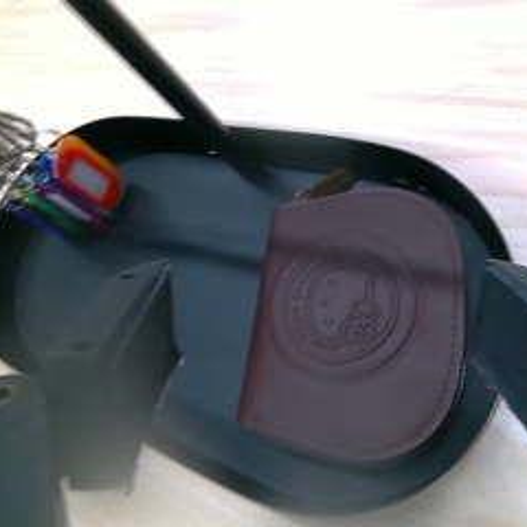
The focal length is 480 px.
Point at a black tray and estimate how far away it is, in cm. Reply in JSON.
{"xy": [194, 214], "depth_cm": 26.8}
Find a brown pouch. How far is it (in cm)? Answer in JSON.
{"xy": [356, 359], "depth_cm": 17.7}
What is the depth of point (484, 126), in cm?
22.3
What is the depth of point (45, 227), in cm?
28.1
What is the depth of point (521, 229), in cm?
20.0
